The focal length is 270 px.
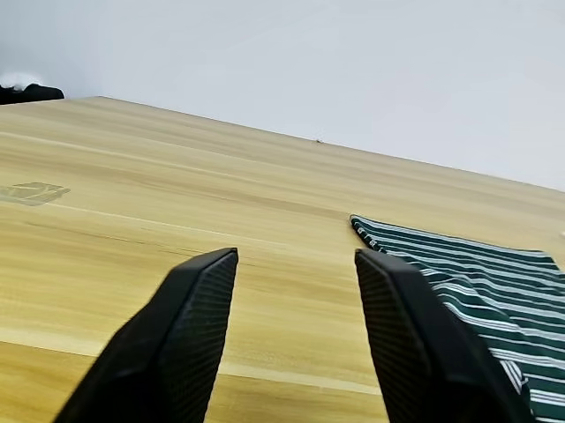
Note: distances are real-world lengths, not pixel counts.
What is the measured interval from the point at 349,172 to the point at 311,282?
1.281 ft

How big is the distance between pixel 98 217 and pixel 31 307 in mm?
117

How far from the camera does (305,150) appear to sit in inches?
26.65

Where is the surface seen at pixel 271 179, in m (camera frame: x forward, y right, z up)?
(0.466, -0.026, 0.087)

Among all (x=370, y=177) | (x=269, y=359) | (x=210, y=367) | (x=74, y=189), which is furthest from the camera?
(x=370, y=177)

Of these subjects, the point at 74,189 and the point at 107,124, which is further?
the point at 107,124

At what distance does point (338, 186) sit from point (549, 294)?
12.83 inches

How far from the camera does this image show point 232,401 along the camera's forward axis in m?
0.152

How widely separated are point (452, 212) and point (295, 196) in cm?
30.6

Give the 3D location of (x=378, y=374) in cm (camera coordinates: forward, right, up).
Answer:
(7.8, 2.7, -4.2)

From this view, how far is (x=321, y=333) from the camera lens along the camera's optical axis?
0.677ft

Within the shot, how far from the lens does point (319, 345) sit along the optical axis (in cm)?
19.6

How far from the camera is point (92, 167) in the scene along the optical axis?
36.0 centimetres

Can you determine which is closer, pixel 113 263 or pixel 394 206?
pixel 113 263

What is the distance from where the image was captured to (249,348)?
0.182m

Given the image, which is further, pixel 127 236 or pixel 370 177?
pixel 370 177

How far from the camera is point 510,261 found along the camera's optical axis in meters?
0.364

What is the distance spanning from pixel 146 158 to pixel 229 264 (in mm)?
414

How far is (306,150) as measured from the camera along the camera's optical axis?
679 mm

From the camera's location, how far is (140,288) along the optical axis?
0.207 metres

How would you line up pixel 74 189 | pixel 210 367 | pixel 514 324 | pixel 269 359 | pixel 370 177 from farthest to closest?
pixel 370 177 → pixel 74 189 → pixel 514 324 → pixel 269 359 → pixel 210 367

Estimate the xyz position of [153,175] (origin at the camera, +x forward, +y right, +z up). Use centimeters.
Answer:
(37.8, -18.8, 7.5)

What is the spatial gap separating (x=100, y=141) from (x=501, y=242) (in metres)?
0.669
